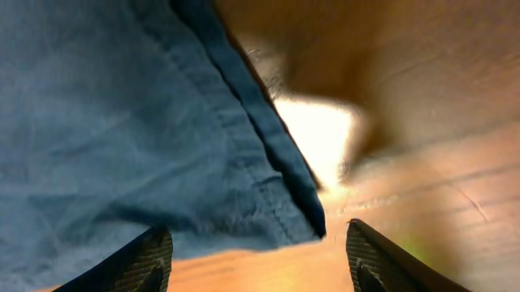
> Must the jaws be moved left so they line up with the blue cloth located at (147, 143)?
Yep.
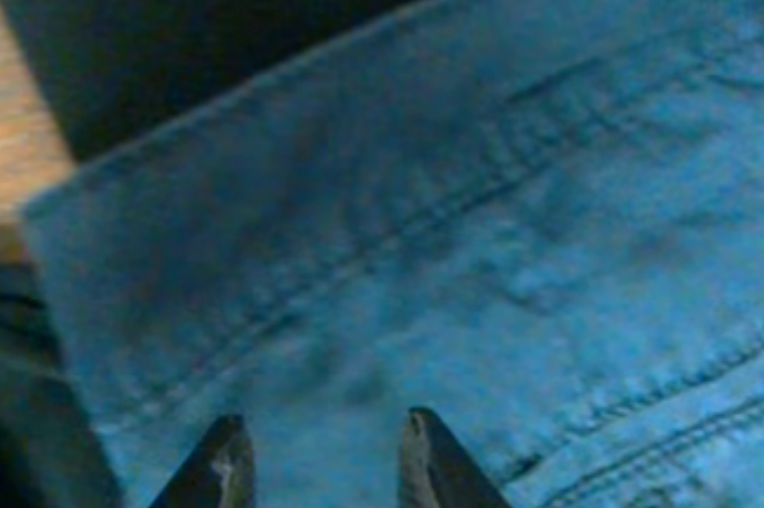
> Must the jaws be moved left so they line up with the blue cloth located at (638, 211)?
Nope.
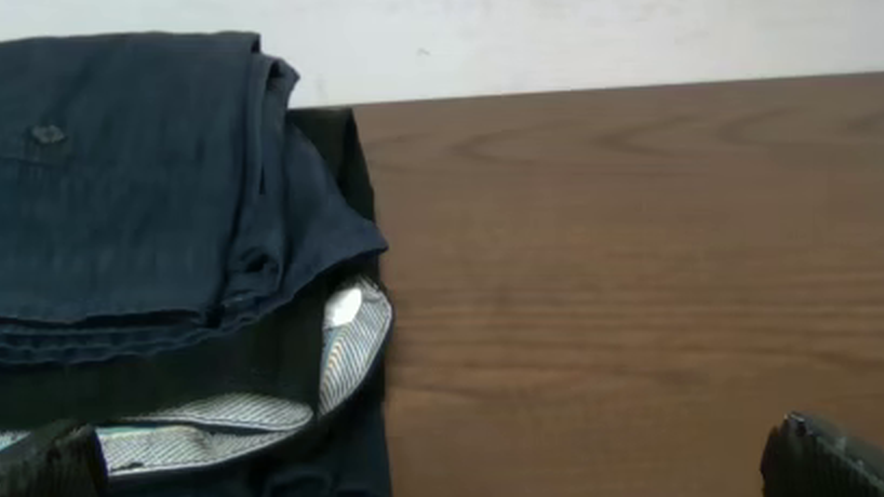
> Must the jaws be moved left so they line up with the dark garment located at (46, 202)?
Yep.
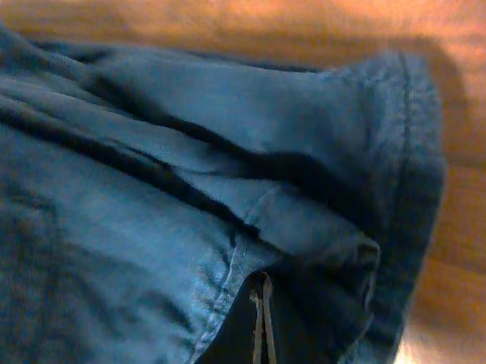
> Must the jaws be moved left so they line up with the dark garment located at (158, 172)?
Yep.
